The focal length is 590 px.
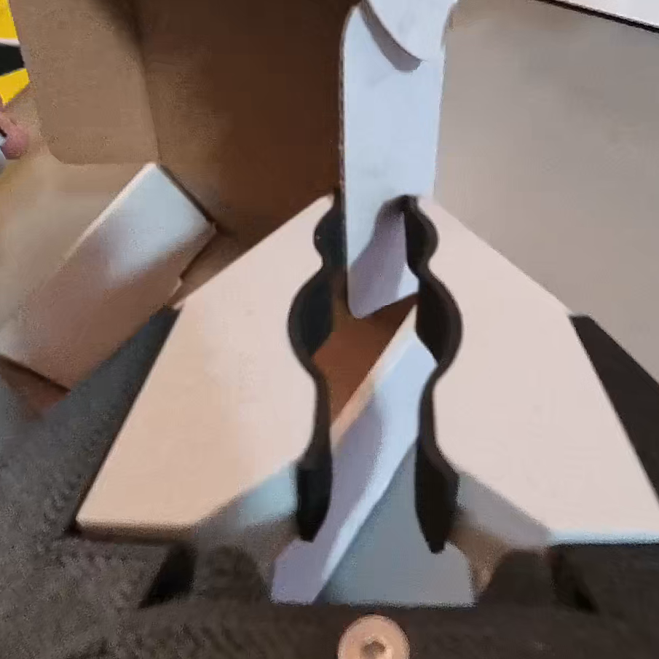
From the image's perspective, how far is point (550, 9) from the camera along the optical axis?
0.284 meters

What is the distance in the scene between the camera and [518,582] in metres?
0.061

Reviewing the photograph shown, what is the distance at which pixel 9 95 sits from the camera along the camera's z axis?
17.52 inches

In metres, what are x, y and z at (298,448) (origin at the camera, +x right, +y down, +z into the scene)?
(-0.003, 0.014, 0.075)

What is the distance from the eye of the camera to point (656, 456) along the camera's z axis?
71mm

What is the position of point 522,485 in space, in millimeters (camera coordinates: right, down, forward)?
(23, 17, 70)

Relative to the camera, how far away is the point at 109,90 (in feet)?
0.747

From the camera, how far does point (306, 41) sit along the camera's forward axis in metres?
0.169

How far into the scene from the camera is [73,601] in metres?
0.064

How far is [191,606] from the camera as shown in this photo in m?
0.059

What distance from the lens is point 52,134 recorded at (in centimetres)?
22.7
